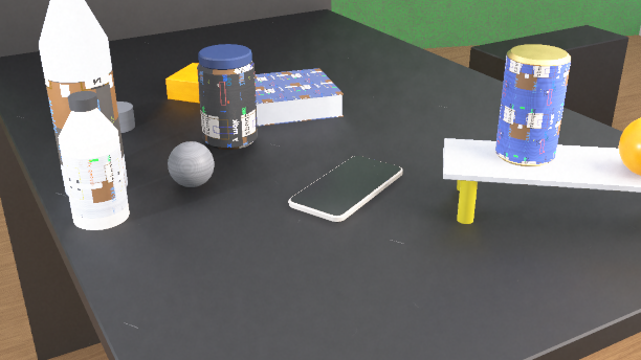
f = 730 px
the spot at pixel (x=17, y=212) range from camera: 1536 mm
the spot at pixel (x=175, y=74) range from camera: 1188 mm
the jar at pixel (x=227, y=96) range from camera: 967 mm
